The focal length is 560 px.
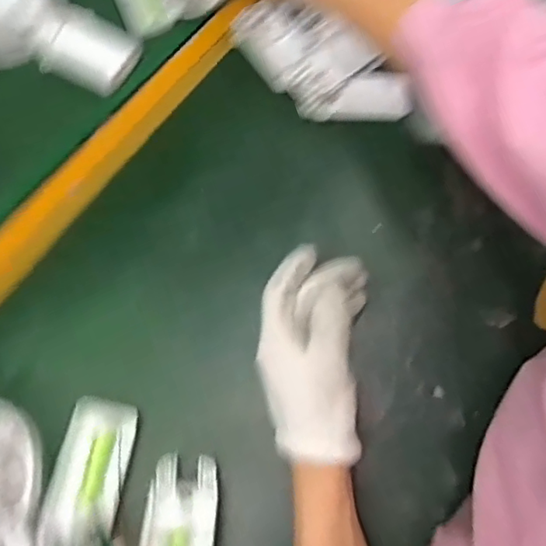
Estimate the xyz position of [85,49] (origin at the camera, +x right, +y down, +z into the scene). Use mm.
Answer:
(-181, -216, 511)

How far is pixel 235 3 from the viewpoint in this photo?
1.606 ft

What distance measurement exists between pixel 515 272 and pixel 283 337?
0.20 m

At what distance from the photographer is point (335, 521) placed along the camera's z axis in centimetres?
38.3

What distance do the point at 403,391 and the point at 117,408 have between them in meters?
0.21

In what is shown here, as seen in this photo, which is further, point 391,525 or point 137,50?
point 137,50

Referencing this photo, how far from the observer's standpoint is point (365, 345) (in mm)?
450

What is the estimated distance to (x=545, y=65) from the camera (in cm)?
30.0

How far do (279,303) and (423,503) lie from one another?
0.16 m

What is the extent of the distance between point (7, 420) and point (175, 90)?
0.944 ft

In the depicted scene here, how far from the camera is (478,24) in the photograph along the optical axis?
0.33 metres

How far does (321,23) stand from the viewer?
19.45 inches

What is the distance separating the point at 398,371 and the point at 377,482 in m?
0.07

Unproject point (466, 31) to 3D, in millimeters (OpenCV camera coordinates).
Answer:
(129, -160, 336)

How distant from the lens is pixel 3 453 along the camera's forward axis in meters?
0.43

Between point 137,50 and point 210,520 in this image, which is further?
point 137,50

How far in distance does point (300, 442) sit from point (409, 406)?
0.317ft

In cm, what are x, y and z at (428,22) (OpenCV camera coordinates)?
(11.0, -17.6, 35.7)

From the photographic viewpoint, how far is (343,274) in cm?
41.2

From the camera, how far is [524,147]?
0.995 ft
